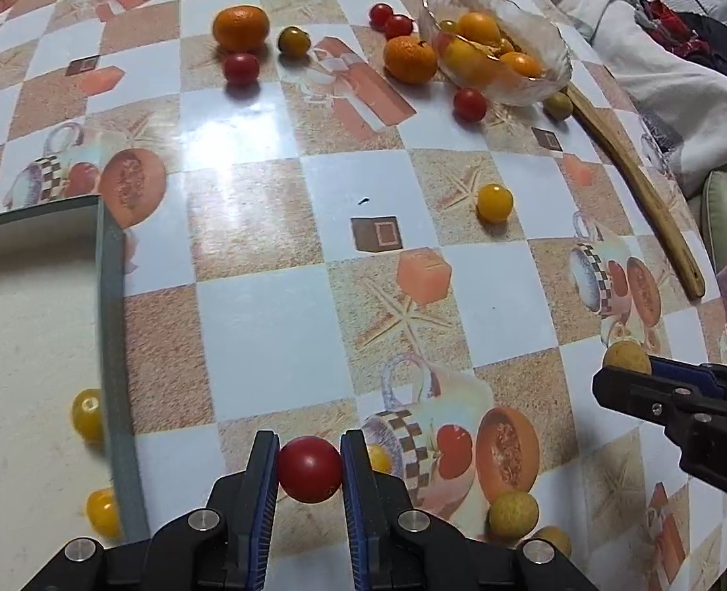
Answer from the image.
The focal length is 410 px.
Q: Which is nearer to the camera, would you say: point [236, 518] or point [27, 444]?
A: point [236, 518]
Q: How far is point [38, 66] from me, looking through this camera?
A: 0.201 m
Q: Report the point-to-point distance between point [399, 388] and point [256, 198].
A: 0.119 m
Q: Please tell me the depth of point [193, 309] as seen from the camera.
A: 0.176 m
